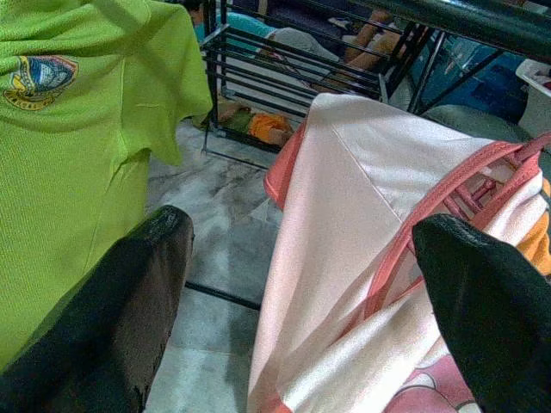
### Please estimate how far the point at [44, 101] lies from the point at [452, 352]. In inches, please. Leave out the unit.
10.8

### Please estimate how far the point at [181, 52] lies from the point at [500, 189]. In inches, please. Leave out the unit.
12.2

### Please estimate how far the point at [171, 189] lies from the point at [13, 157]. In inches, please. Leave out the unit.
39.5

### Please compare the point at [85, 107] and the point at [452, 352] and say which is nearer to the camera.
point at [452, 352]

